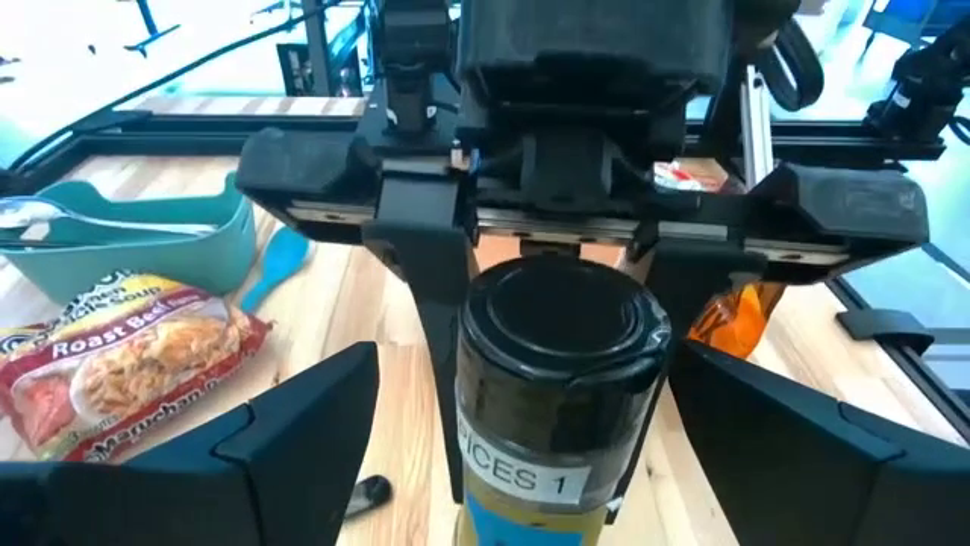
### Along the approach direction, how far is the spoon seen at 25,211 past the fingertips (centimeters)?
25.0 cm

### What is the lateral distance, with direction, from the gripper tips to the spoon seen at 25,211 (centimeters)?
34.8 cm left

